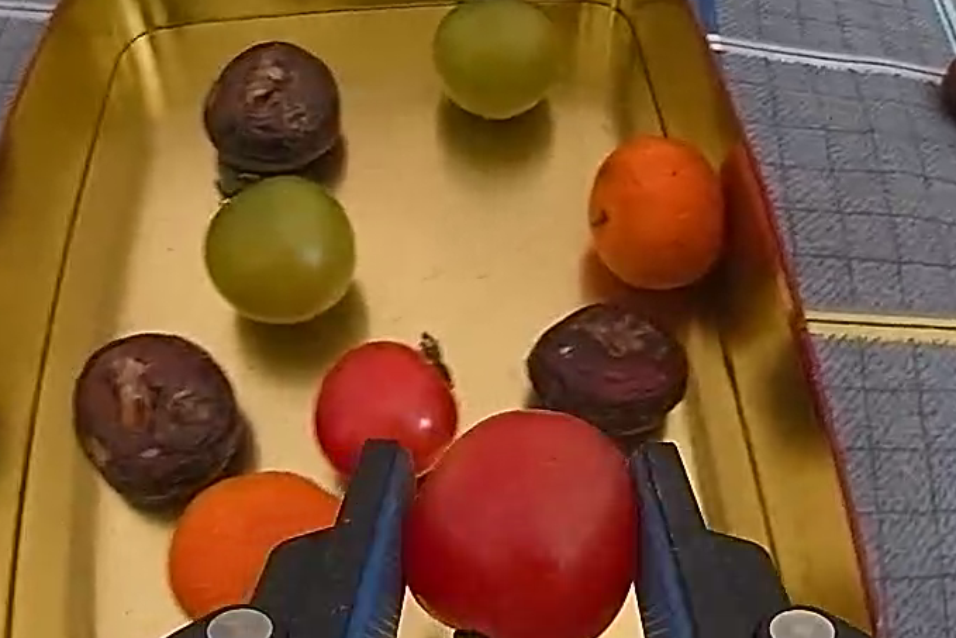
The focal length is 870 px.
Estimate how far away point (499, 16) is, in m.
0.24
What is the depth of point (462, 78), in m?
0.24
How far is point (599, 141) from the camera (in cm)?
25.7
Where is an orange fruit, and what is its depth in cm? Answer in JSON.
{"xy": [655, 197], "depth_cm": 20.2}
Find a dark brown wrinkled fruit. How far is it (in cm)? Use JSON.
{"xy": [608, 364], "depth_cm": 18.3}
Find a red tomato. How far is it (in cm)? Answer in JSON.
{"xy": [523, 521], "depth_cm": 10.0}
